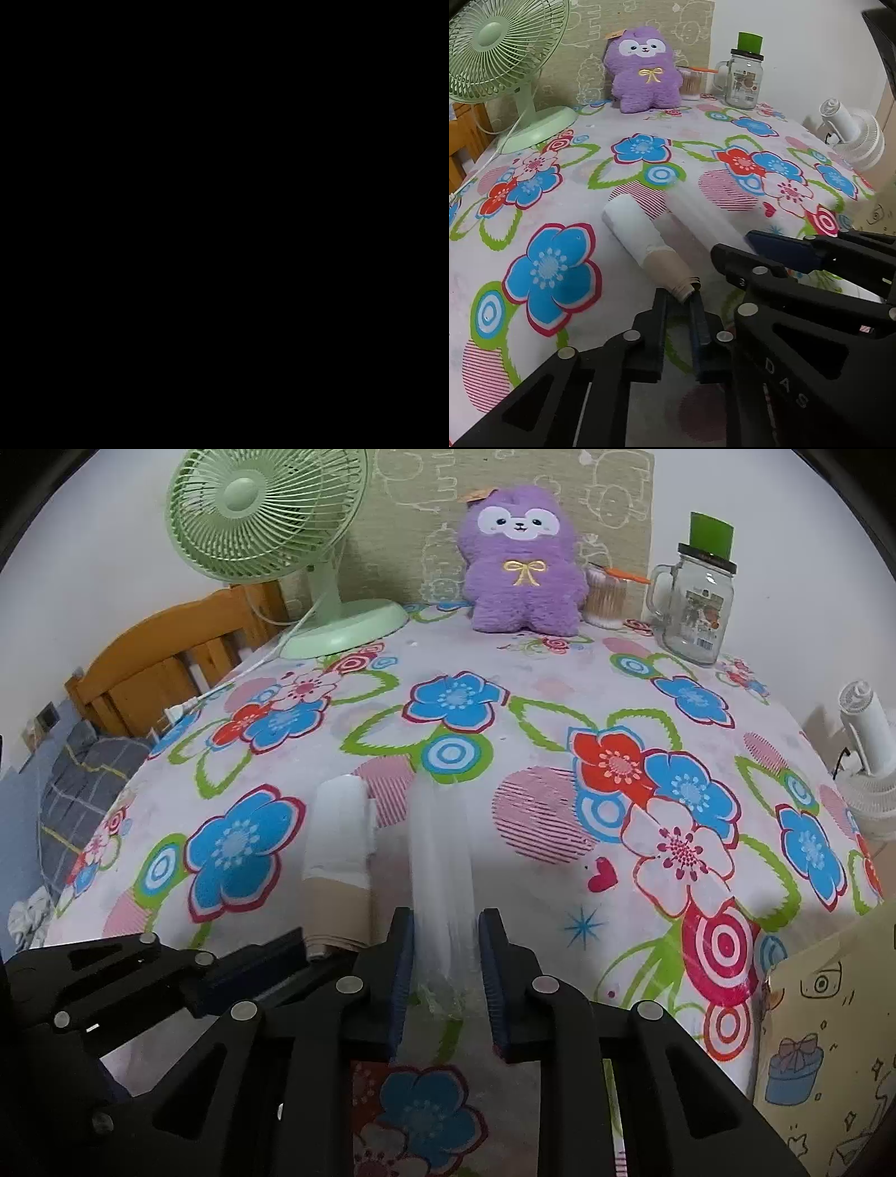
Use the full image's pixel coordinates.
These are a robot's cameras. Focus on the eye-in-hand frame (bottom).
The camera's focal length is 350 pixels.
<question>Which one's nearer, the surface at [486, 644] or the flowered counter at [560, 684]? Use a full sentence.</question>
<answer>Depth-wise, of the surface at [486, 644] and the flowered counter at [560, 684], the nearer is the flowered counter at [560, 684].</answer>
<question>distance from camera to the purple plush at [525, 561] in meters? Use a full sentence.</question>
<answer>The purple plush at [525, 561] is at a depth of 0.266 metres.</answer>
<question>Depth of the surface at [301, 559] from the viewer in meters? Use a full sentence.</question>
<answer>Measured from the camera, the surface at [301, 559] is 0.232 metres away.</answer>
